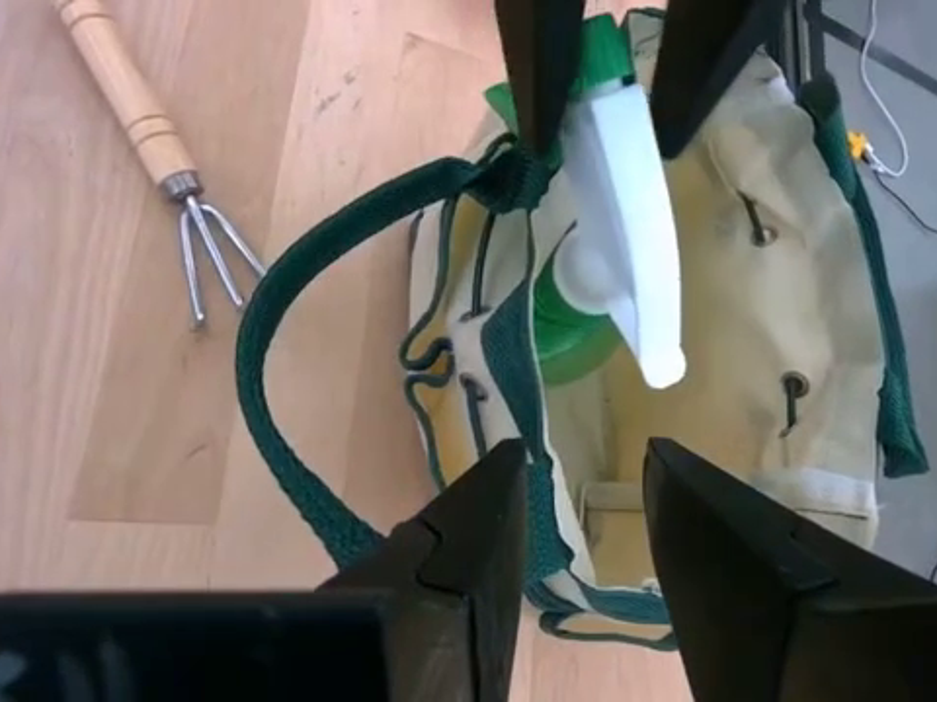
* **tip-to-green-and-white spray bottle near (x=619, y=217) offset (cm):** right by 1, up by 3, forward by 5
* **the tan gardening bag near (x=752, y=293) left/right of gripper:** right
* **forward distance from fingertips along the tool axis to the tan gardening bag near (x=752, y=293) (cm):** 13
